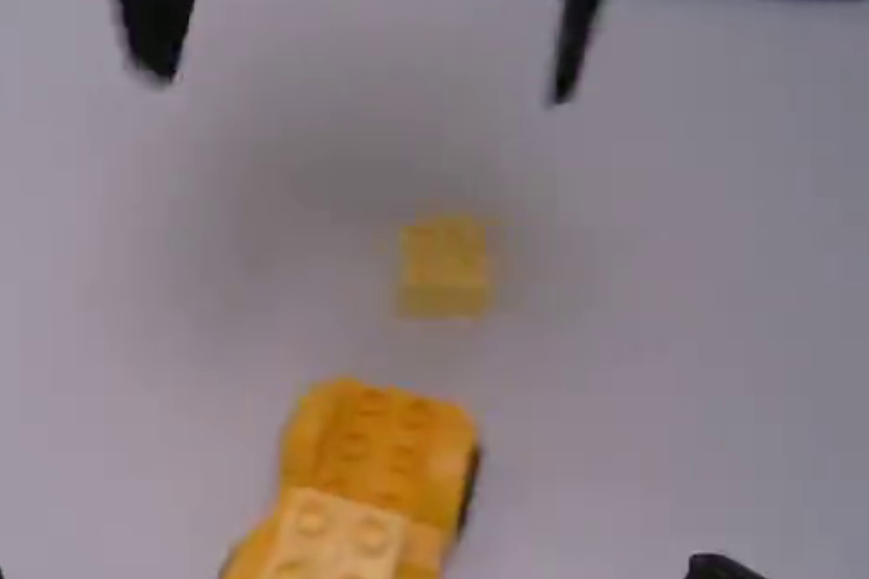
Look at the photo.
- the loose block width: 3.4 cm
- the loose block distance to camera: 25.8 cm
